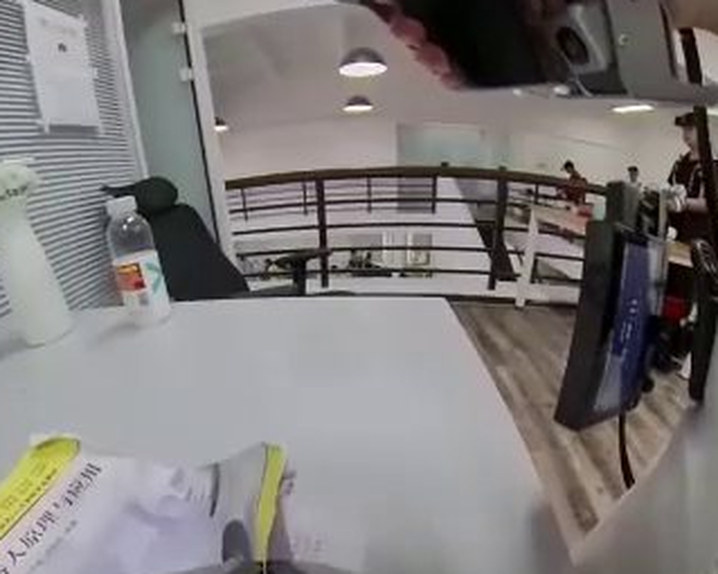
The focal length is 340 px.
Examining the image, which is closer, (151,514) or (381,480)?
(151,514)

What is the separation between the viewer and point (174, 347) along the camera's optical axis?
374 millimetres

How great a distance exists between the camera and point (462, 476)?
0.212 m

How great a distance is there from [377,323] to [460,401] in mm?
172

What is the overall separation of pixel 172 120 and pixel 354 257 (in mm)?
1899

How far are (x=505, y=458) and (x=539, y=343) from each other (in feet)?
7.744

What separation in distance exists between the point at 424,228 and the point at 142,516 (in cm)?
345.0

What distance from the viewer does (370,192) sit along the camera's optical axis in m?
3.289

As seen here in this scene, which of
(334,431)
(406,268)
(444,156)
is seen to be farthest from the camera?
(444,156)

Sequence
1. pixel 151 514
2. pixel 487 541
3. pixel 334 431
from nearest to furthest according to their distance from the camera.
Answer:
pixel 151 514, pixel 487 541, pixel 334 431

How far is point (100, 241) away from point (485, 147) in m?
4.500

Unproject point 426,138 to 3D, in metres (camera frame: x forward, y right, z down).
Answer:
(4.514, 0.888, -1.893)

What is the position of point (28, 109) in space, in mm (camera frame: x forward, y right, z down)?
(760, -962, -664)

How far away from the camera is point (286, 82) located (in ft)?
14.392

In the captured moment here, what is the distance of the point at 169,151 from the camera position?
1.993m

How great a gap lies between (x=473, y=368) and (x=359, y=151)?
4.708 metres

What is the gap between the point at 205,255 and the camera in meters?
1.336

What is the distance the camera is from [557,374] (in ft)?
6.287

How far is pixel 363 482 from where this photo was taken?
19.9cm

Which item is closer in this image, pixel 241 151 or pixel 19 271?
pixel 19 271

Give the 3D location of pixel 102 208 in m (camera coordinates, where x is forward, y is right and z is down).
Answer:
(1.116, -0.956, -0.372)

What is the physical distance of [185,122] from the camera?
215.3 cm
